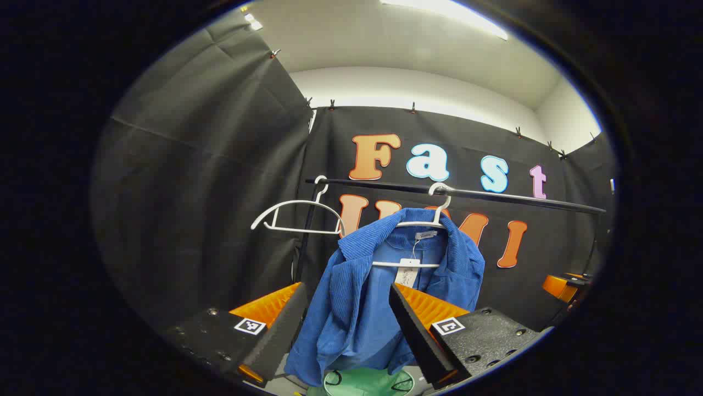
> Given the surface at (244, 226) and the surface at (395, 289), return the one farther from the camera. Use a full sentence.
Out of the surface at (244, 226) and the surface at (395, 289), the one further from the camera is the surface at (244, 226).
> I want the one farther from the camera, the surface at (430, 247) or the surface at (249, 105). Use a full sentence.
As for the surface at (430, 247) and the surface at (249, 105), the farther away is the surface at (249, 105).
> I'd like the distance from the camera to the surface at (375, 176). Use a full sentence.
In camera coordinates, the surface at (375, 176) has a depth of 34.9 in.
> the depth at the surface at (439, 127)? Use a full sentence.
From the viewpoint of this photo, the surface at (439, 127) is 33.8 in away.
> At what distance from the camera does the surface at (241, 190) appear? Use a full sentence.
In this image, the depth of the surface at (241, 190) is roughly 23.9 in.
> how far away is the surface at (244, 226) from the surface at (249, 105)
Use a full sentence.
The distance of the surface at (249, 105) from the surface at (244, 226) is about 22.3 in.
